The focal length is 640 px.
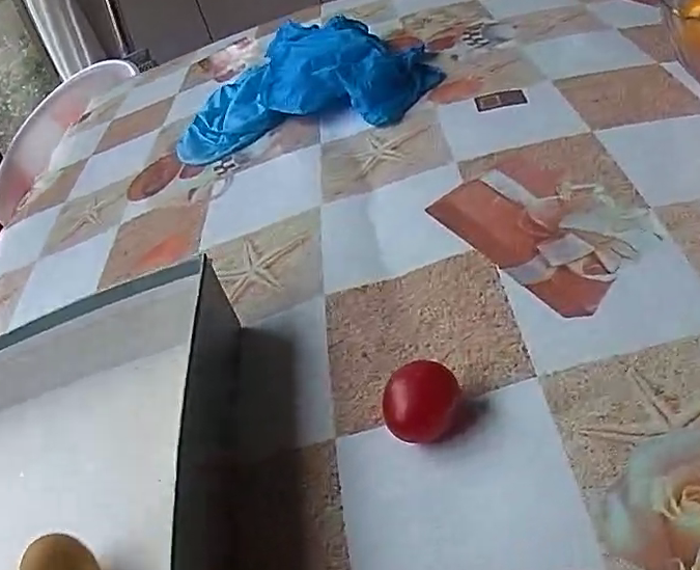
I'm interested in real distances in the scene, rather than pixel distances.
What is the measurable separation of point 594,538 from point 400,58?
299 millimetres

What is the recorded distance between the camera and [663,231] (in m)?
0.208

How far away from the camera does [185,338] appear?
24.2 centimetres

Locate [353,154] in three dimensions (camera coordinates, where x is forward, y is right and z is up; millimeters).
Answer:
(317, -1, 65)

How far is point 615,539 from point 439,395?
0.060m

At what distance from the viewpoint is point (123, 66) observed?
44.33 inches

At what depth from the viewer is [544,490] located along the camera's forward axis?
0.492 ft

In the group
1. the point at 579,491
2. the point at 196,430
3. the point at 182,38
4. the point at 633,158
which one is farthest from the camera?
the point at 182,38

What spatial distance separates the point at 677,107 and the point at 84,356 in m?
0.284

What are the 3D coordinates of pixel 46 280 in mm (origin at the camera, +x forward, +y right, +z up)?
(343, -177, 11)

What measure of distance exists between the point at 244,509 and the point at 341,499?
31mm

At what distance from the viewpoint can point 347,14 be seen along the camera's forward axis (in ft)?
1.744

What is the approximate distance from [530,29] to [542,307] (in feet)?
0.887

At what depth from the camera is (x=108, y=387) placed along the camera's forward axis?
24.2cm

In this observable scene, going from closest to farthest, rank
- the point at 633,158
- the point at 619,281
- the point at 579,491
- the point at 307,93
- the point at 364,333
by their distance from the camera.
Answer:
the point at 579,491 → the point at 619,281 → the point at 364,333 → the point at 633,158 → the point at 307,93

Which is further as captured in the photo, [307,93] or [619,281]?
[307,93]

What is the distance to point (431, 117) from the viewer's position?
32.2cm

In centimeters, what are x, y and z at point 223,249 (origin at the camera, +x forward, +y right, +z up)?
(29.1, -5.8, 1.8)

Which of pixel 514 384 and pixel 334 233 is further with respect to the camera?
pixel 334 233

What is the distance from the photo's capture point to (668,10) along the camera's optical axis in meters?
0.254

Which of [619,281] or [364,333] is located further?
[364,333]

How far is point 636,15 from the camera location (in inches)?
14.88

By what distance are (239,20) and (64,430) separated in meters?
1.493
